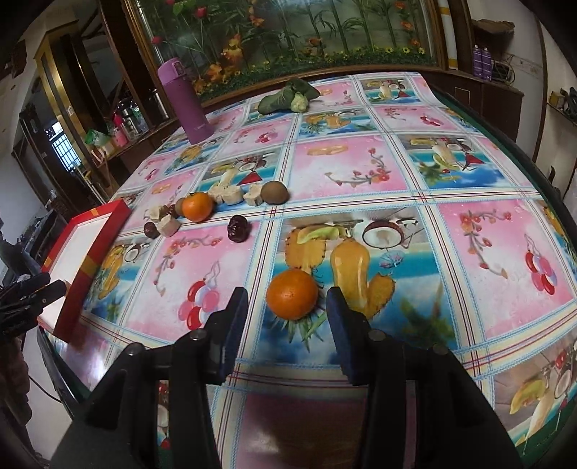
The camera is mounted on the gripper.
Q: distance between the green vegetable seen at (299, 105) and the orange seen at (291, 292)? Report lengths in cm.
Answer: 40.1 centimetres
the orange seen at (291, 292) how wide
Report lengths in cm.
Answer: 3.0 centimetres
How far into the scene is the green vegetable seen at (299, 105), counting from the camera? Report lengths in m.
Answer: 0.390 metres
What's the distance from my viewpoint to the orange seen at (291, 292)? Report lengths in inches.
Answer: 4.8 inches
